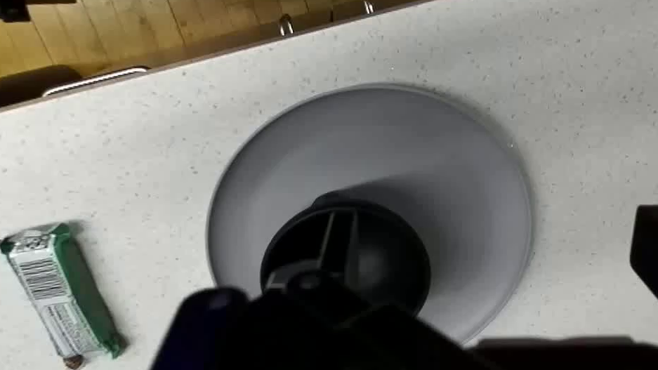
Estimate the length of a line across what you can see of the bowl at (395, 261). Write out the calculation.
Physical size ≈ 11.1 cm
Edge pixels: (273, 237), (430, 261)
Size in pixels = √((430 − 273)² + (261 − 237)²) = 159 px
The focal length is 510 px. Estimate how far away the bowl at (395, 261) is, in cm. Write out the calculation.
Distance = focal length × physical size ÷ size in pixels = 510 × 11.1 ÷ 159 = 35.6 cm
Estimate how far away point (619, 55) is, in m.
0.404
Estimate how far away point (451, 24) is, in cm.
37.9
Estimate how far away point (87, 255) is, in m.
0.408
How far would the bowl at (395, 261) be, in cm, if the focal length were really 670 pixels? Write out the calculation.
Distance = focal length × physical size ÷ size in pixels = 670 × 11.1 ÷ 159 = 46.8 cm
